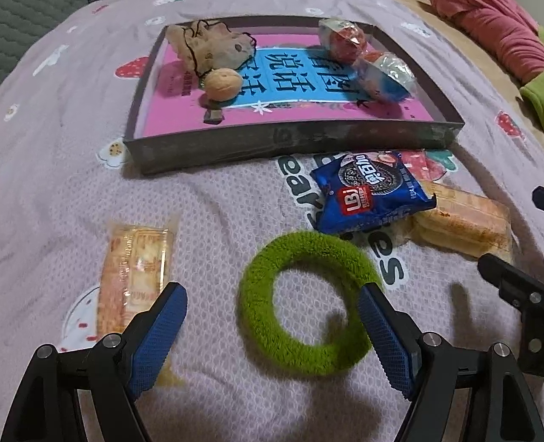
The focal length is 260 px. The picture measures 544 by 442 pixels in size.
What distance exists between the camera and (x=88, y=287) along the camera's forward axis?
0.129 meters

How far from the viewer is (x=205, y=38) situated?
212 mm

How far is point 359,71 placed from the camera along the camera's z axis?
21.8 cm

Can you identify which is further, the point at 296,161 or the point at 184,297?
the point at 296,161

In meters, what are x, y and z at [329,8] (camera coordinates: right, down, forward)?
(0.105, -0.392, 0.360)

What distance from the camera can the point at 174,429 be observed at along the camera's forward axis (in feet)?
0.324

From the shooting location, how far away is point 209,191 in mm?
178

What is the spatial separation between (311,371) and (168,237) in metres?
0.099

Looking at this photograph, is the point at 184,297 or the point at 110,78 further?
the point at 110,78

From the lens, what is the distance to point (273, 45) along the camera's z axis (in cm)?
27.8

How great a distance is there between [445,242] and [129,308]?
193 mm

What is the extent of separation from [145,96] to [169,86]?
37 millimetres

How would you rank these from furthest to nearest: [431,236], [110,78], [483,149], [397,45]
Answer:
[397,45]
[110,78]
[483,149]
[431,236]

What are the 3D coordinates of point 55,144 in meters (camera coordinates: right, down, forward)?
(-0.213, -0.073, 0.185)

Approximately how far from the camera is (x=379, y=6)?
1.401 ft

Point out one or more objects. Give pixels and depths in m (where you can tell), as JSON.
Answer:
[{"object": "fuzzy green ring", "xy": [307, 303]}, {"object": "plush toy", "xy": [207, 43], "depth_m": 0.204}, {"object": "small bun", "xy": [222, 84], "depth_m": 0.201}, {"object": "grey quilted headboard", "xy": [2, 9]}, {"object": "blue cookie packet", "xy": [368, 190], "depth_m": 0.146}, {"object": "shallow dark tray", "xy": [292, 139], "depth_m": 0.187}]

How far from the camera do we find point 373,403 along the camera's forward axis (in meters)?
0.108

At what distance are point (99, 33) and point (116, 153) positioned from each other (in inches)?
13.88
